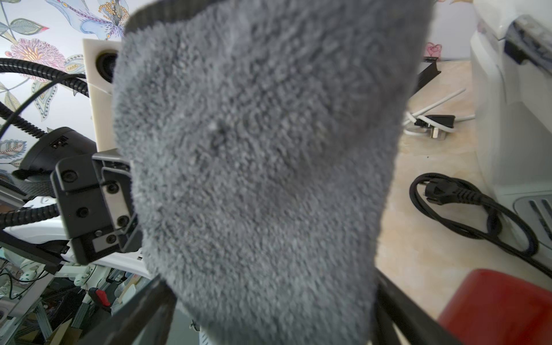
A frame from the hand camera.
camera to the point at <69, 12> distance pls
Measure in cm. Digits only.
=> 46.4
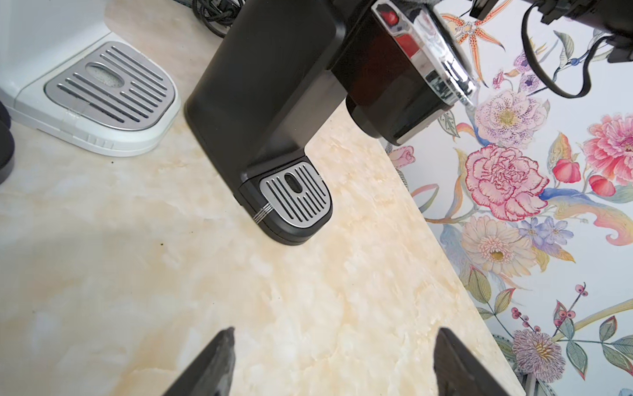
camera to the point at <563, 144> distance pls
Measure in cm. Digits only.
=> 50.3
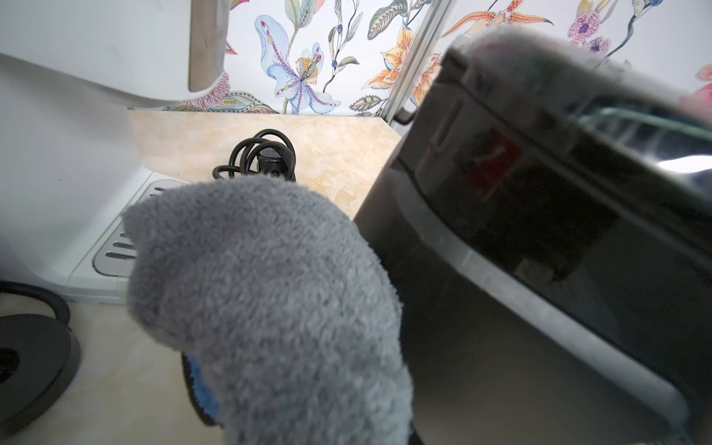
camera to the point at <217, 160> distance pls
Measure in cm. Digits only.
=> 32.3
